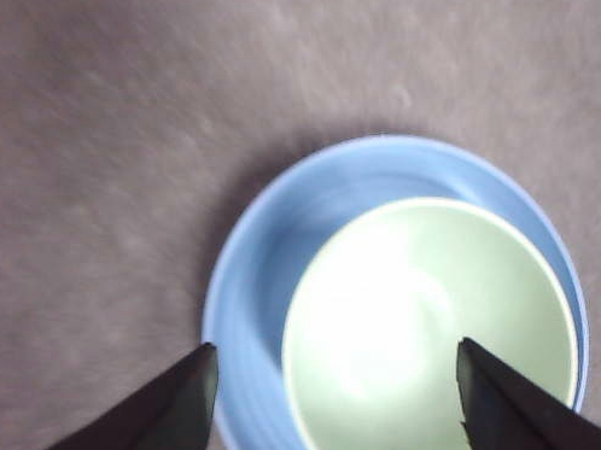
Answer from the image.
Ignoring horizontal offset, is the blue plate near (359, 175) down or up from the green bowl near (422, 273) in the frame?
up
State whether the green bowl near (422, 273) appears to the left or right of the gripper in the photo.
right
